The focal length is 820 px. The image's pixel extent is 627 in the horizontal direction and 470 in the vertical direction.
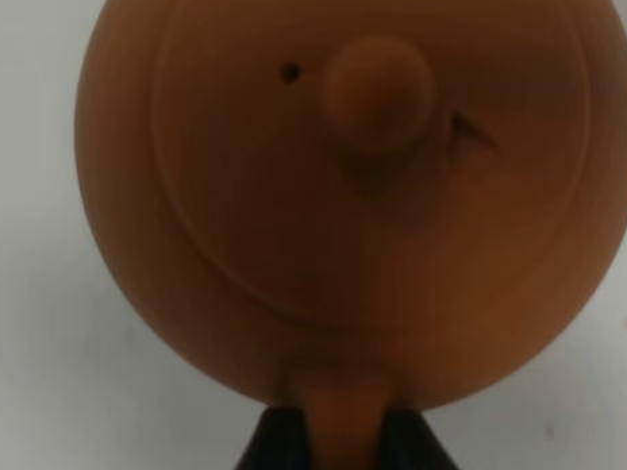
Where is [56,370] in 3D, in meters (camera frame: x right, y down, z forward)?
(-0.089, 0.047, 0.287)

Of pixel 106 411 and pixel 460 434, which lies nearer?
pixel 460 434

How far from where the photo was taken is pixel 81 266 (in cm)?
27.4

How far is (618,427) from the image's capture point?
0.682ft

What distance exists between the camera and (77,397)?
11.26 inches

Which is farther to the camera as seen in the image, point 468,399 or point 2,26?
point 2,26

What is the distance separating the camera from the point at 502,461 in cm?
22.3

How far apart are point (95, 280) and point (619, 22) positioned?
177 mm

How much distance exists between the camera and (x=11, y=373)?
0.297 metres

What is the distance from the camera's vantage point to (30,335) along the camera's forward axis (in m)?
0.289

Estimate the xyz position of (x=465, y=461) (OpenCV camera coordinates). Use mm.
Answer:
(42, 62, 228)

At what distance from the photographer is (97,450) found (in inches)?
11.30

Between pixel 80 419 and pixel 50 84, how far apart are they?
115 mm

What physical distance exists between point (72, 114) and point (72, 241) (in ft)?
0.137

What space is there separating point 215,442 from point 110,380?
0.043 meters

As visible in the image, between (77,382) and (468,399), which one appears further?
(77,382)

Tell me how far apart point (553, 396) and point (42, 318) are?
172 mm

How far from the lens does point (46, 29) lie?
26.0 cm

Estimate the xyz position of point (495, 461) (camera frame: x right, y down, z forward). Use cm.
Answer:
(4.9, 6.1, 22.4)

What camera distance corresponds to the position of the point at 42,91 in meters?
0.266

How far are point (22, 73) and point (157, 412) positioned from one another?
0.119 metres
